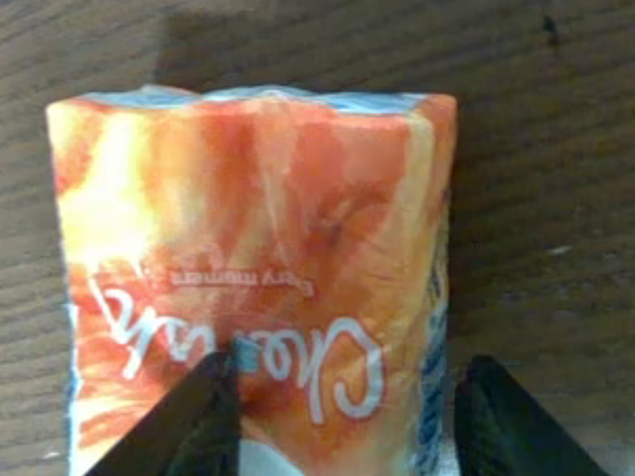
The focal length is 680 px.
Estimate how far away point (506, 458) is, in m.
0.071
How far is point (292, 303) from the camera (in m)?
0.087
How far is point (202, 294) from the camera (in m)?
0.089
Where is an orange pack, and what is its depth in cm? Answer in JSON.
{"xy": [256, 196], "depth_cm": 8.6}
